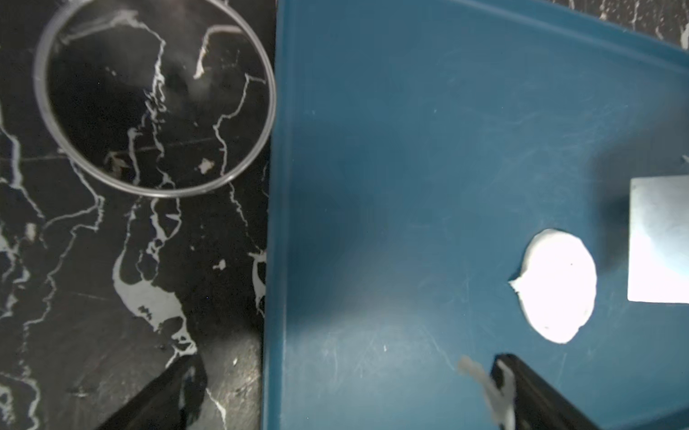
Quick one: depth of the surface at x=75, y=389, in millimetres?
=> It's 124 mm away.
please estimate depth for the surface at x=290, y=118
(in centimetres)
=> Roughly 14.3 cm from the viewpoint.
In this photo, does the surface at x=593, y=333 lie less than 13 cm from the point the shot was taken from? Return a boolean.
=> False
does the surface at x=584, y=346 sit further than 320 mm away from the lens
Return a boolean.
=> False
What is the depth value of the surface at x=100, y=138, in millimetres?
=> It's about 125 mm away.
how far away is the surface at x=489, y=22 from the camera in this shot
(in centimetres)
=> Maybe 17.8 cm.
